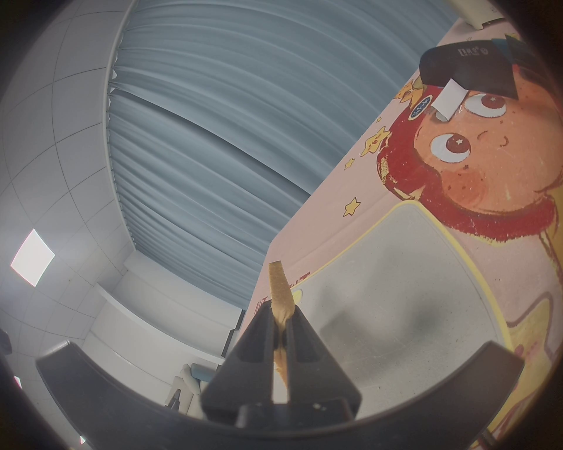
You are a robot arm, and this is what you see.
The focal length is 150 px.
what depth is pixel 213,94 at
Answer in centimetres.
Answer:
68.7 cm
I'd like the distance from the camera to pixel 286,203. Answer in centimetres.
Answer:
109.6 cm
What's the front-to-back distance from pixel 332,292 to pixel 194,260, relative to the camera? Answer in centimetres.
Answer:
187.3 cm
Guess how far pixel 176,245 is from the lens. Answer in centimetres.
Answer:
190.4 cm
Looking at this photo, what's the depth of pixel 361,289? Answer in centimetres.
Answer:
13.5 cm
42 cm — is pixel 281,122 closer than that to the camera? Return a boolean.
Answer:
false
